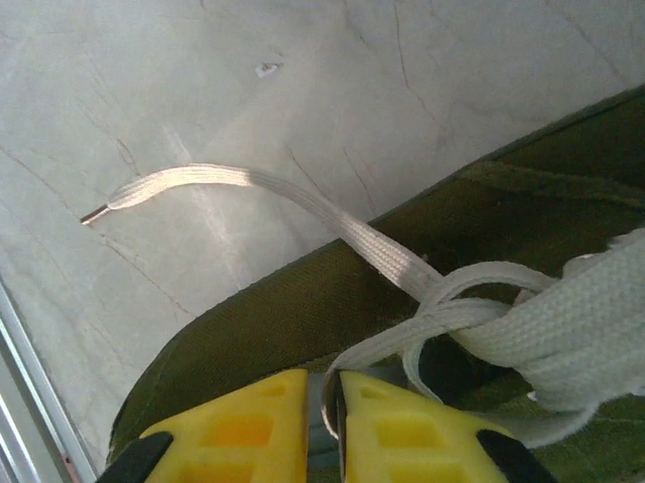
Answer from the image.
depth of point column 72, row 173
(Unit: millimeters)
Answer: 177
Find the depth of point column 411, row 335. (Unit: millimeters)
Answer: 84
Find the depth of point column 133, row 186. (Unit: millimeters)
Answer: 170
